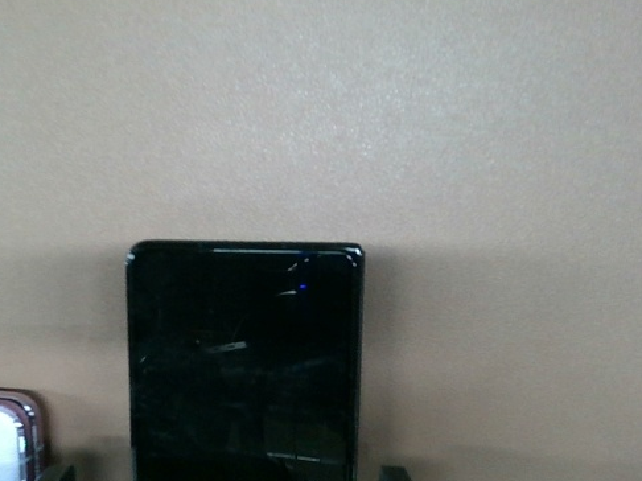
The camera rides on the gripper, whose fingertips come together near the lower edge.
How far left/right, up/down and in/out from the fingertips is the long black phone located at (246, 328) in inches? Right: 0.2 inches / up: 2.0 inches / back: 0.4 inches
